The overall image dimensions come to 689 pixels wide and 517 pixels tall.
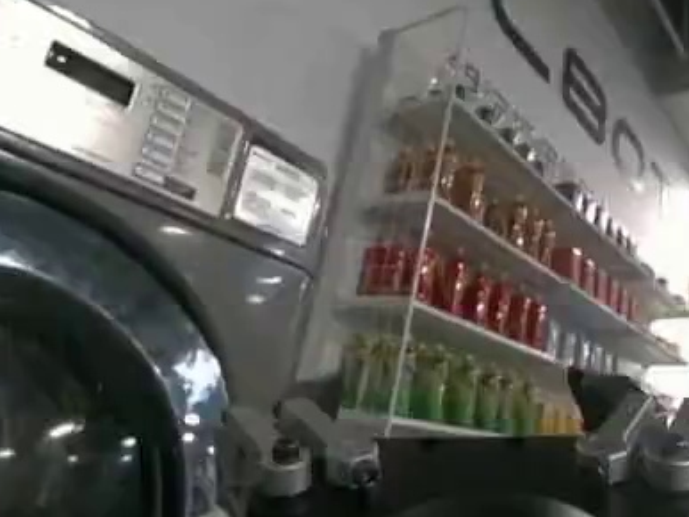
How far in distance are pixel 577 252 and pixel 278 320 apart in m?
2.173

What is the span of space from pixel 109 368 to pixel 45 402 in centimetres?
5.5

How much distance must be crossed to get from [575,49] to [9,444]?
3.498 metres

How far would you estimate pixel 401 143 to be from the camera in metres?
1.957

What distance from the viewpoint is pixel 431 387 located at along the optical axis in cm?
189.9

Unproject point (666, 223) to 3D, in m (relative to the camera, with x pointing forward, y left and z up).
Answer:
(4.370, -2.566, 0.275)

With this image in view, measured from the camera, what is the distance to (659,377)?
12.026ft

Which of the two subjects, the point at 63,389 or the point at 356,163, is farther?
the point at 356,163

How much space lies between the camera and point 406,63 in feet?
6.640

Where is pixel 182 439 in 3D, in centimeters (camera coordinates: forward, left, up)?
(59.9, 15.2, -17.3)

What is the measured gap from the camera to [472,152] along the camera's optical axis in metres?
1.966

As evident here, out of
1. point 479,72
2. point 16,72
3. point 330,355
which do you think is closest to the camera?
point 16,72

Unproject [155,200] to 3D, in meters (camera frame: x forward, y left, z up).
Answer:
(0.566, 0.168, 0.053)

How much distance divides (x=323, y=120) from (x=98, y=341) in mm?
1433

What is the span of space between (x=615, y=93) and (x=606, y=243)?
5.297ft

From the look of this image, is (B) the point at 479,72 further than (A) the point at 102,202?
Yes

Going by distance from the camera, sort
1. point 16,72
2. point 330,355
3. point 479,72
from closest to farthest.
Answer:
1. point 16,72
2. point 330,355
3. point 479,72

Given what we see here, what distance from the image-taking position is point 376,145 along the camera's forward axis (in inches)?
75.71

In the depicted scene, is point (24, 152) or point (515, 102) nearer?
point (24, 152)

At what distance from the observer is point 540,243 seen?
233.1 cm

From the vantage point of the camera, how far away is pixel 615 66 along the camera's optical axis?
373.6 centimetres

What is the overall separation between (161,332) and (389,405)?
3.829 ft

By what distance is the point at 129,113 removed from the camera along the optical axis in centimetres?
54.6
